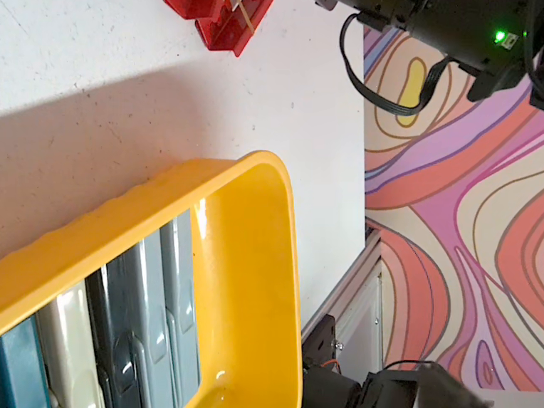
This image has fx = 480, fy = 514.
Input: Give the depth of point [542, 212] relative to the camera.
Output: 70 centimetres
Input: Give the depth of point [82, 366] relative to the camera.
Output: 24 centimetres
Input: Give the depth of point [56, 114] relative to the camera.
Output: 24 centimetres
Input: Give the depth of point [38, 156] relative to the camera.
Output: 24 centimetres
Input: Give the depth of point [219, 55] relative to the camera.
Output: 37 centimetres
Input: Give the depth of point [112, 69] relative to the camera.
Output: 27 centimetres
